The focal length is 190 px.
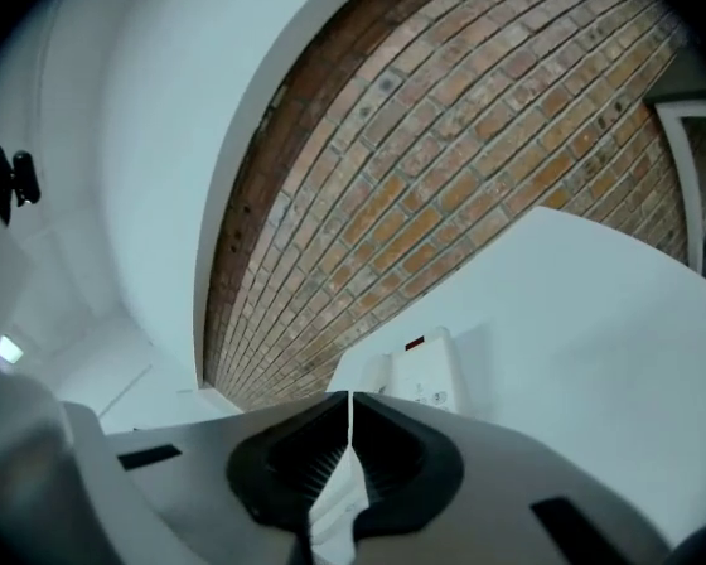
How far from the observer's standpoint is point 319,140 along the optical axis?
42.3 centimetres

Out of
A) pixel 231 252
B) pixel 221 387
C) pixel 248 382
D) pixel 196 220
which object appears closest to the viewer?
pixel 196 220

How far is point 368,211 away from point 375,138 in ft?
0.58

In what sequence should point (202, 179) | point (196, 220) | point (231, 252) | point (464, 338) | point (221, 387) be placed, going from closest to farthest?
point (464, 338)
point (202, 179)
point (196, 220)
point (231, 252)
point (221, 387)

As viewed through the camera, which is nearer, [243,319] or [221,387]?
[243,319]

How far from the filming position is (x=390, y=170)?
1.354ft

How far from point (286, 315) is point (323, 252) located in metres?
0.34

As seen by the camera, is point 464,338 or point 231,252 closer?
point 464,338

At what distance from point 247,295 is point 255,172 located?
0.51 metres

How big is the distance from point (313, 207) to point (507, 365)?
0.55 meters

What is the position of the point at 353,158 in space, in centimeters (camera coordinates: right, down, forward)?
(0.1, -30.4, 42.3)

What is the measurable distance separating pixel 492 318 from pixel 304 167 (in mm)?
551

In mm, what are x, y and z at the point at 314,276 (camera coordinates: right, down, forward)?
(-127, -19, 619)

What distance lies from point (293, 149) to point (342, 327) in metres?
0.59

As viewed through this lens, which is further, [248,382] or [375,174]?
[248,382]

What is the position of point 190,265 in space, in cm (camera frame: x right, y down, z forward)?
(-61.4, -7.3, 59.7)

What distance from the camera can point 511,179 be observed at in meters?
0.33

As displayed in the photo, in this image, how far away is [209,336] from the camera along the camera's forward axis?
3.625ft

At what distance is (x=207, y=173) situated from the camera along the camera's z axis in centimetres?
40.3

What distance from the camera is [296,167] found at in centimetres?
47.1

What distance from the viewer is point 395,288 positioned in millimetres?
547

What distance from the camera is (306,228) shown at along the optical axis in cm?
54.9

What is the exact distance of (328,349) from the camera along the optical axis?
763mm
